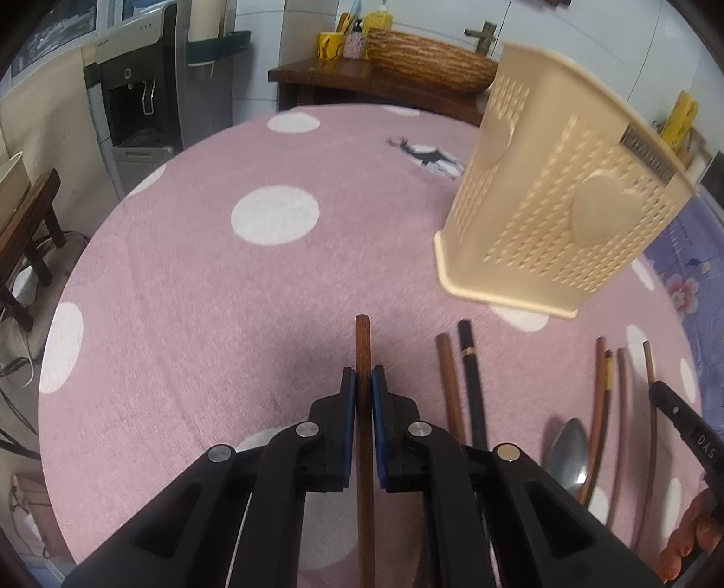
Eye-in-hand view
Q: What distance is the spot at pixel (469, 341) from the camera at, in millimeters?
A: 158 mm
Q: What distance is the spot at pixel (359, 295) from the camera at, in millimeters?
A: 171 mm
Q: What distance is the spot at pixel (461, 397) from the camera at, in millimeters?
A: 141 mm
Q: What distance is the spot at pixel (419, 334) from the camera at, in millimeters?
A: 161 mm
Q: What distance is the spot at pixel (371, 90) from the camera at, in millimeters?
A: 558 mm
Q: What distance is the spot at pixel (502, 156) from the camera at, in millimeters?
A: 112 mm
